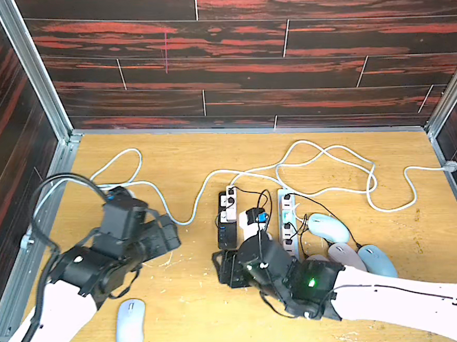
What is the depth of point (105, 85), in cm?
111.5
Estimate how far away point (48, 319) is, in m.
0.472
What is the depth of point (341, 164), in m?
1.143
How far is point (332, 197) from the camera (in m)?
1.071
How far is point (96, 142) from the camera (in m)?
1.216
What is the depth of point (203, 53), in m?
1.025
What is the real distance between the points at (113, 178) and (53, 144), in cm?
28.0
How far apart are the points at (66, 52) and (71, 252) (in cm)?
68.7
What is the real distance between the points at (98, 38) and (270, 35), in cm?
44.7
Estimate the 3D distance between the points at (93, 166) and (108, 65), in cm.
30.0
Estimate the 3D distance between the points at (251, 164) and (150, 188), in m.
0.304
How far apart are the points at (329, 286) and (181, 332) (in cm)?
42.7
